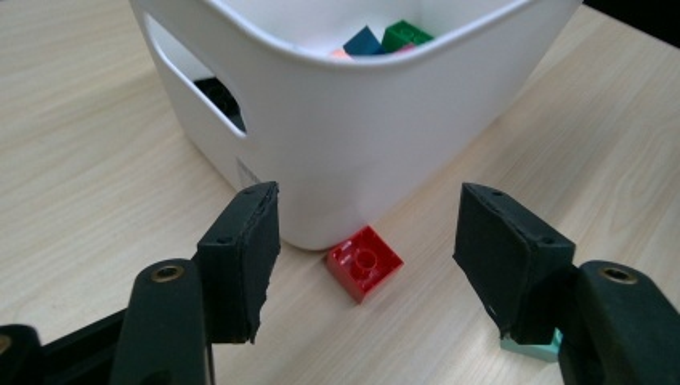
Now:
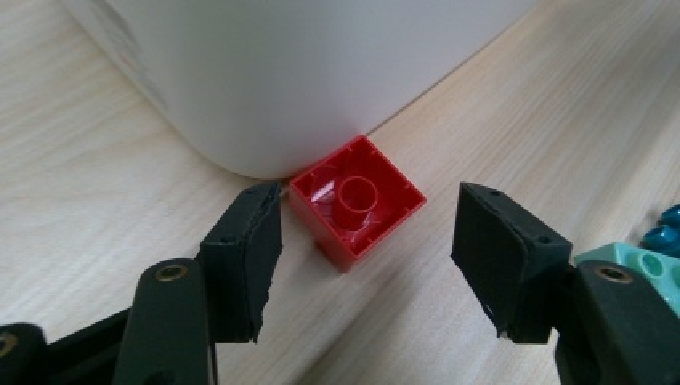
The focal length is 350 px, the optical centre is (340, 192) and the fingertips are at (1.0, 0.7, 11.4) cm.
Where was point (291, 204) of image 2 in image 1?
[327, 265]
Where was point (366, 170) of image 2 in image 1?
[370, 246]
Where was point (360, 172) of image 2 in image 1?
[367, 246]
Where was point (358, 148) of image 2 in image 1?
[366, 233]
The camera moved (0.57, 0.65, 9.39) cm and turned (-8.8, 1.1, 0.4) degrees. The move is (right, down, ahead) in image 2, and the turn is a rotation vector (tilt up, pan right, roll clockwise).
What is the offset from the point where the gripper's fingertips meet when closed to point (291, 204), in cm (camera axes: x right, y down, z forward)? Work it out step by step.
In image 1: (327, 265)
Lens distortion: small
Without the rotation = (327, 265) rotated by (8.8, -1.1, -0.4) degrees = (321, 210)
Shift in x = 321 - 291 = 30 px
Pixels from centre = 321 - 340 = -19 px
Depth = (focal length * move right - pixels from centre * move ahead) / shift = (350 * 0.57 - (-19) * 9.39) / 30 = (199.5 - (-178.41)) / 30 = 377.91 / 30 = 12.6 cm
Right of the camera = (x - centre x) * depth / focal length = (291 - 340) * 12.6 / 350 = -1.8 cm
Down from the camera = (y - centre y) * depth / focal length = (204 - 192) * 12.6 / 350 = 0.4 cm
Offset = (right, down, depth) - fingertips = (-1.8, 0.4, 12.6) - (1.0, 0.7, 11.4) = (-2.8, -0.3, 1.2) cm
Between the fingers? maybe
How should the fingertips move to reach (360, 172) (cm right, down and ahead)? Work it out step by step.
In image 1: (367, 246)
Lens distortion: small
Without the rotation = (367, 246) rotated by (8.8, -1.1, -0.4) degrees = (360, 192)
Shift in y = 192 - 172 = 20 px
Pixels from centre = 192 - 192 = 0 px
Depth = (focal length * move down - pixels from centre * move ahead) / shift = (350 * 0.65 - 0 * 9.39) / 20 = (227.5 - 0) / 20 = 227.5 / 20 = 11.4 cm
Right of the camera = (x - centre x) * depth / focal length = (360 - 340) * 11.4 / 350 = 0.7 cm
Down from the camera = (y - centre y) * depth / focal length = (172 - 192) * 11.4 / 350 = -0.7 cm
Offset = (right, down, depth) - fingertips = (0.7, -0.7, 11.4) - (1.0, 0.7, 11.4) = (-0.3, -1.4, 0.0) cm
Between the fingers? maybe
